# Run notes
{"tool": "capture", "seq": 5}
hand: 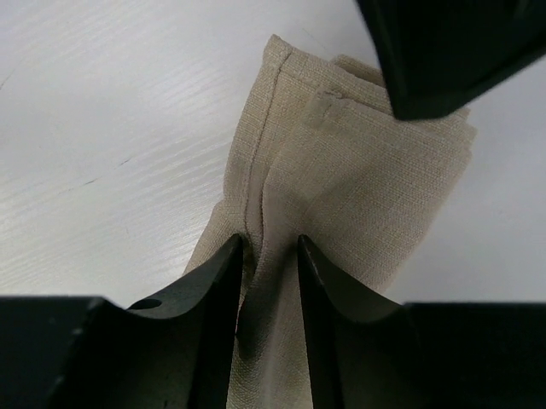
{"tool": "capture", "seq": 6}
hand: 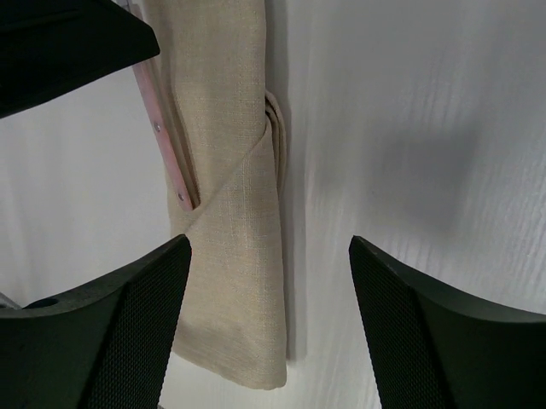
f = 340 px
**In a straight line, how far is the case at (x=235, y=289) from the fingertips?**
7.3 centimetres

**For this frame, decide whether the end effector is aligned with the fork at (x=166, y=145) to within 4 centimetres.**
Nope

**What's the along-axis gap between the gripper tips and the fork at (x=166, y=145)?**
7.6 centimetres

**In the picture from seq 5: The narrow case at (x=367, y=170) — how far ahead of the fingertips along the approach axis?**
2.2 centimetres

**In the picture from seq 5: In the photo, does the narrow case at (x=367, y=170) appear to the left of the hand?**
Nope

